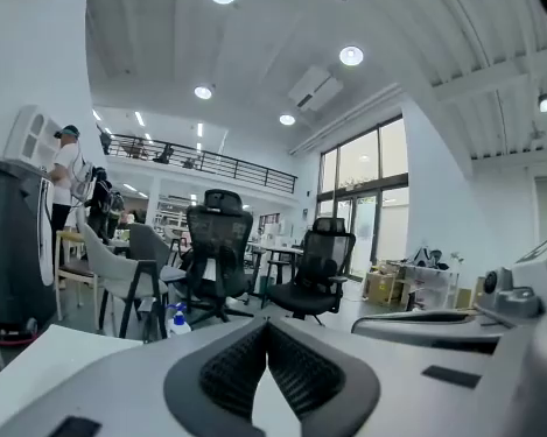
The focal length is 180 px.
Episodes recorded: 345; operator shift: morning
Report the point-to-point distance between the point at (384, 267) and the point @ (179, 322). 3.70 meters
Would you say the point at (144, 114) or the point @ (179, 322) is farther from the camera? the point at (144, 114)
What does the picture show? It shows a wide-angle view of an open office or workshop with black mesh chairs, tall windows and a gripper in the foreground.
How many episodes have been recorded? 345 episodes
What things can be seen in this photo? Office chairs, tables, a person in a cap, tall windows, ceiling lights, a balcony railing, some boxes and the dark gripper fingers.
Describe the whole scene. This is a bright, high-ceilinged workspace with white walls, tall windows and an upper level behind a dark railing. Several chairs stand around the room, and a person in a cap and white top is standing on the left. A pair of dark gripper fingers shows at the bottom, above a pale surface.
